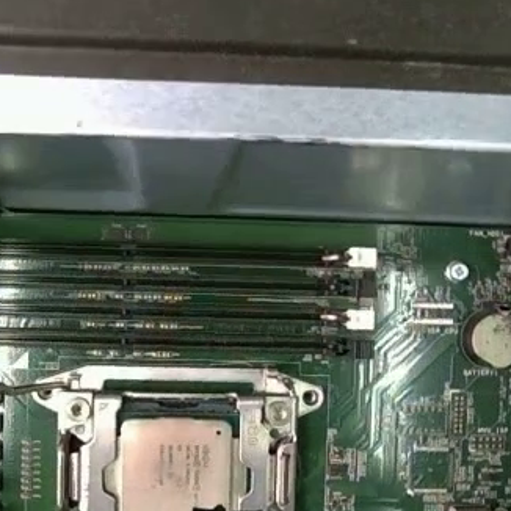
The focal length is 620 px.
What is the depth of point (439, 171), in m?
0.138
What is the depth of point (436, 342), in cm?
22.4
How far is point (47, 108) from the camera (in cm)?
7.0
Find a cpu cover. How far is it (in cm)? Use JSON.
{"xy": [91, 455], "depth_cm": 21.2}
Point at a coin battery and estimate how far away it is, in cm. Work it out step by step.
Position in the image: (492, 337)
Edge pixels: (495, 306), (495, 367)
Size in pixels = 367 − 306 = 61 px
True size ≈ 2.2 cm
Depth = focal length × true size / size in pixels = 620 × 2.2 / 61 = 22.4 cm
